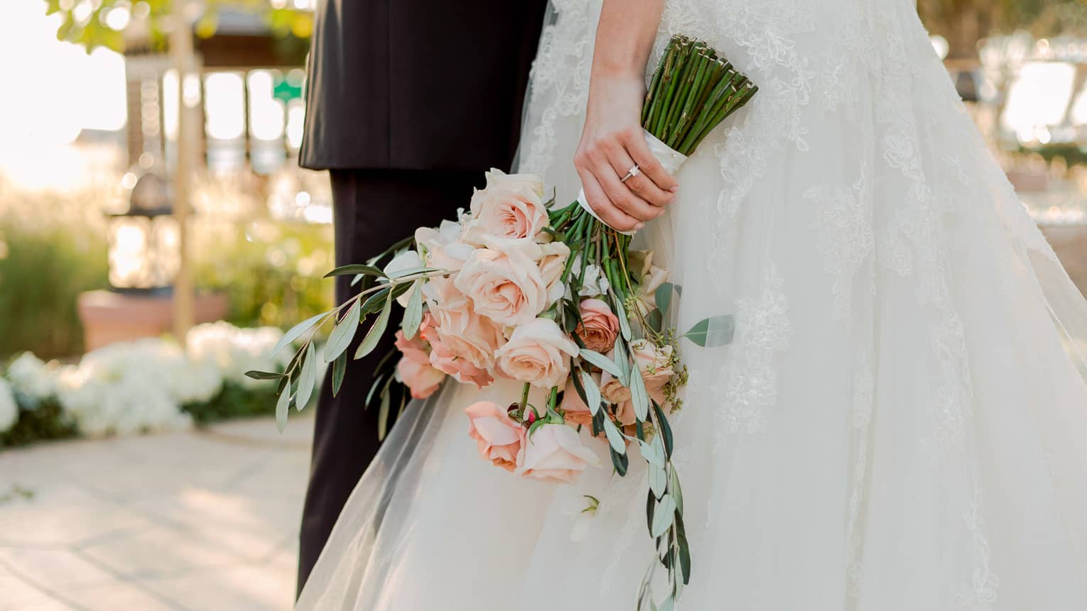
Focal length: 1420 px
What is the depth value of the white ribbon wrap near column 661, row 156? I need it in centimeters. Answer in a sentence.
The z-distance from the camera to the white ribbon wrap near column 661, row 156 is 164.3 centimeters.
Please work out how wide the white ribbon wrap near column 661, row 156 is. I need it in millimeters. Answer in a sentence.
Width-wise, the white ribbon wrap near column 661, row 156 comes in at 62 millimeters.
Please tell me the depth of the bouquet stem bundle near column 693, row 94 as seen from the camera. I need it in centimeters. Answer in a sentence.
The depth of the bouquet stem bundle near column 693, row 94 is 162.0 centimeters.
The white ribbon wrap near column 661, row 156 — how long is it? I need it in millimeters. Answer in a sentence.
The maximum extent of the white ribbon wrap near column 661, row 156 is roughly 121 millimeters.
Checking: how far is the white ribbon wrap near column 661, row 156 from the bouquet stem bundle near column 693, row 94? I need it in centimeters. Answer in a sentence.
Measured in 3D, the distance from the white ribbon wrap near column 661, row 156 to the bouquet stem bundle near column 693, row 94 is 8.0 centimeters.
